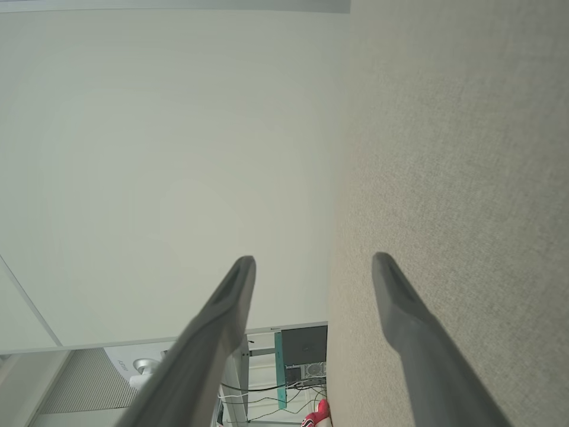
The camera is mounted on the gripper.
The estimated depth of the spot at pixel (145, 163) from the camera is 30.1 inches.
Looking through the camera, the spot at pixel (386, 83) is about 9.3 inches away.
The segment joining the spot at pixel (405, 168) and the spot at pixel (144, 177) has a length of 28.6 inches.
